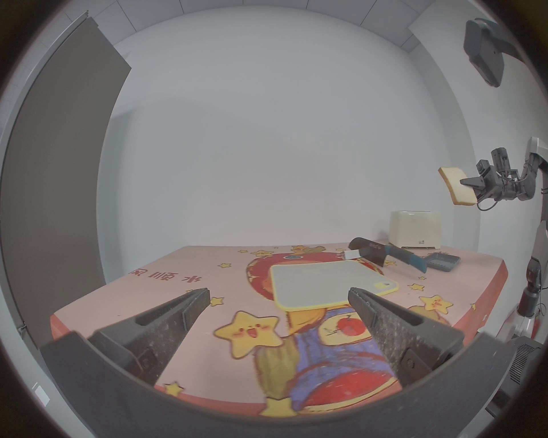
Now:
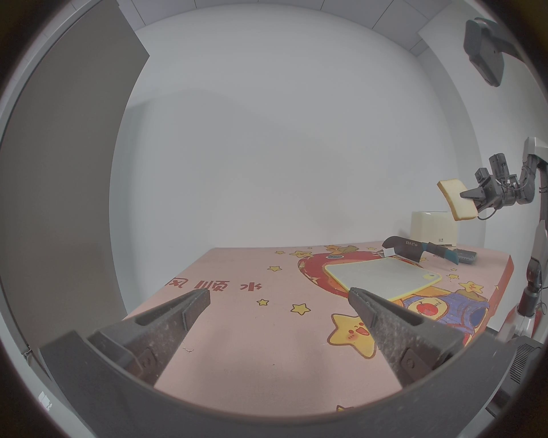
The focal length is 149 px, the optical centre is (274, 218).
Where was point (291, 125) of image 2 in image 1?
[261, 126]
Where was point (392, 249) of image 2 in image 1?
[357, 251]
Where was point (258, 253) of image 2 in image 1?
[222, 251]
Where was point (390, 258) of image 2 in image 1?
[351, 261]
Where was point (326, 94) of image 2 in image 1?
[300, 93]
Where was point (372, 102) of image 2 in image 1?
[351, 98]
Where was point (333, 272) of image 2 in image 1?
[273, 272]
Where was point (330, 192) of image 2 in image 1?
[299, 192]
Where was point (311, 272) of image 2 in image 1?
[255, 271]
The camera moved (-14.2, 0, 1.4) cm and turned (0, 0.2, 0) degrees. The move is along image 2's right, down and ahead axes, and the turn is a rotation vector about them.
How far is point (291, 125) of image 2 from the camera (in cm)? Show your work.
In image 1: (261, 126)
Lens distortion: too large to triangulate
Depth by eye ~ 60.9 cm
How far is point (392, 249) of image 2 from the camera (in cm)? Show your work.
In image 1: (357, 251)
Lens distortion: too large to triangulate
Depth by eye ~ 42.9 cm
